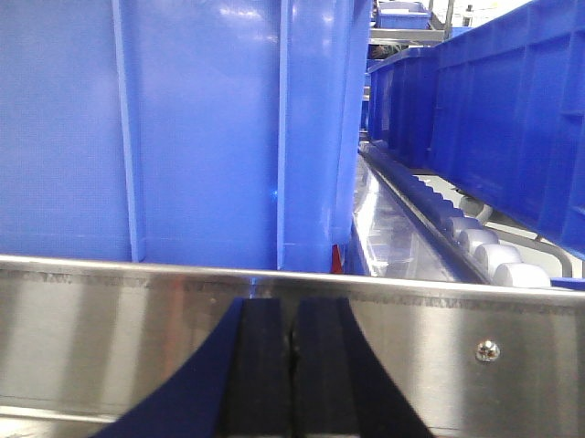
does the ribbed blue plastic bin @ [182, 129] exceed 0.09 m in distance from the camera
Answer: Yes
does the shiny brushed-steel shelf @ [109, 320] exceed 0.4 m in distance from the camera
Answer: No
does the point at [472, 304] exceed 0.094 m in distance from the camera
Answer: Yes
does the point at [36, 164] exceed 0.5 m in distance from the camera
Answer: No
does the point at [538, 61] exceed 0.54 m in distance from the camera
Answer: No
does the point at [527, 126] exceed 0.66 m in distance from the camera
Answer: No
